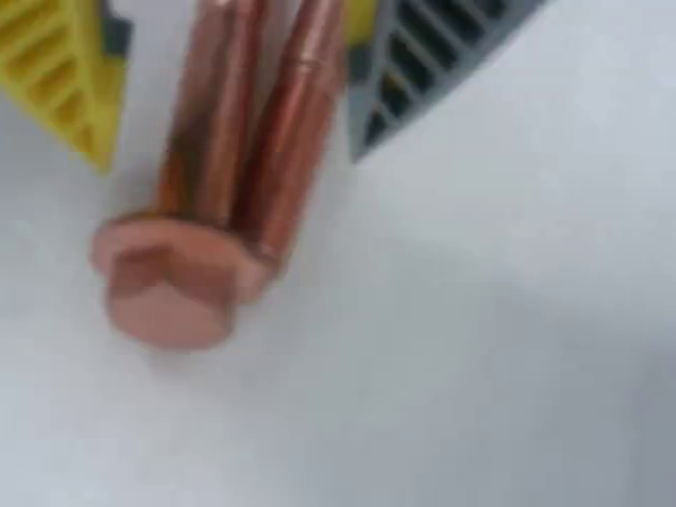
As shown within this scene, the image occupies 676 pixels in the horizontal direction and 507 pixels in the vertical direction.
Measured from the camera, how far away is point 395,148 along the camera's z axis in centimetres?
14.2

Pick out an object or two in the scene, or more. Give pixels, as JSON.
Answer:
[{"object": "bolt", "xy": [174, 281]}]

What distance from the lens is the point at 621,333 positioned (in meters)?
0.141

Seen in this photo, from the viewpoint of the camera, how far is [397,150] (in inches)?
5.61

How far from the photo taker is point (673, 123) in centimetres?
12.2
